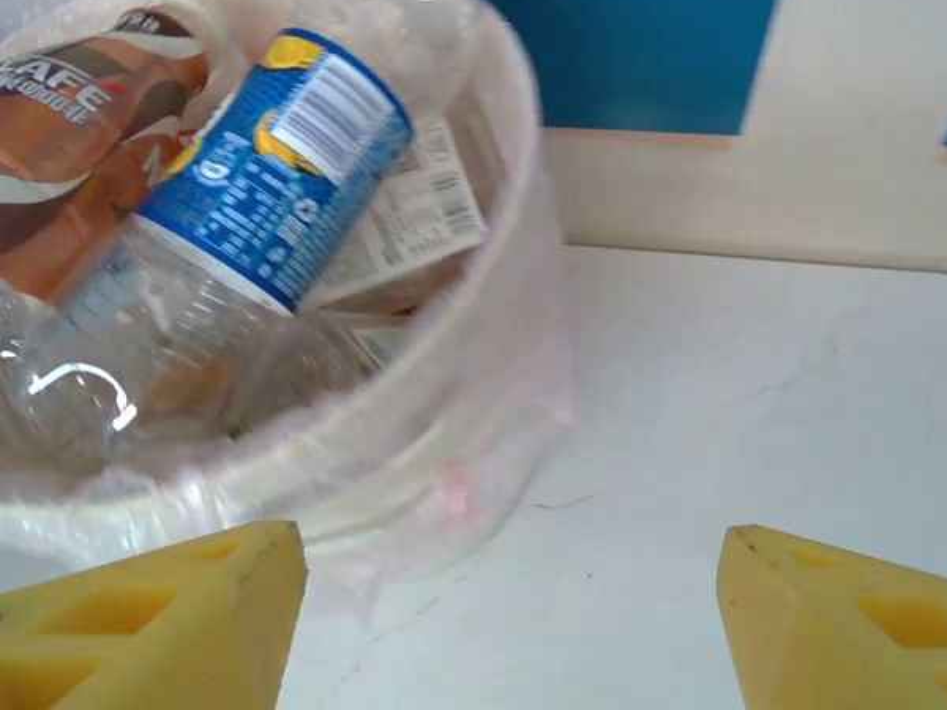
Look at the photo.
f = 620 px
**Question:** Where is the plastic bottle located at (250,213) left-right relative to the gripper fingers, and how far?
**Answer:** Approximately 76 millimetres to the left.

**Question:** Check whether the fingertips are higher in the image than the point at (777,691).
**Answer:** Yes.

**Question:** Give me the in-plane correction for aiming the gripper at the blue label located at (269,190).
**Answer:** That's 72 millimetres to the left and 27 millimetres up.

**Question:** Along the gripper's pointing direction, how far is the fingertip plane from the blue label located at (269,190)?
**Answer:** 114 millimetres along the approach axis.

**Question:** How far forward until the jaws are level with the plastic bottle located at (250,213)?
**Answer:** 108 millimetres from the fingertips.

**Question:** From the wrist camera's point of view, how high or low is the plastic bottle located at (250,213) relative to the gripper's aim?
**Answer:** Nudge it 22 millimetres up.

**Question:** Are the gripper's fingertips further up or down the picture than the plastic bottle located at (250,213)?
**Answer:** The gripper's fingertips are further down in the picture.

